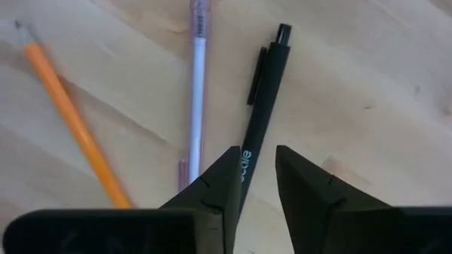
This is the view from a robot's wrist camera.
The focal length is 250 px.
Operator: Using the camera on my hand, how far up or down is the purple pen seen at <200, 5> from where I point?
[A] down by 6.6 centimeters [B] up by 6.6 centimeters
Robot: B
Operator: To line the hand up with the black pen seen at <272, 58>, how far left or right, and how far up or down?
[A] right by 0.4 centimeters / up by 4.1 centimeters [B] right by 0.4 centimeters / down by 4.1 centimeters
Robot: A
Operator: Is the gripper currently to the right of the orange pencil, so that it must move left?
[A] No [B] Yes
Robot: B
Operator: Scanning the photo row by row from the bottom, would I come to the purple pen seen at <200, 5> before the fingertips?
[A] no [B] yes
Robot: A
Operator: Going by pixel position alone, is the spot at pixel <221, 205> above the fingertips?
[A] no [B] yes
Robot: A
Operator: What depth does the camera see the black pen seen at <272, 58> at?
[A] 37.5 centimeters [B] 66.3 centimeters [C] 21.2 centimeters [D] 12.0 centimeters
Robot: D
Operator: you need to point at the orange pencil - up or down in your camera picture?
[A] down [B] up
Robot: B
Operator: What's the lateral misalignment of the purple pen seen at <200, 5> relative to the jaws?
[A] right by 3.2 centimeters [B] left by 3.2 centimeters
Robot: B
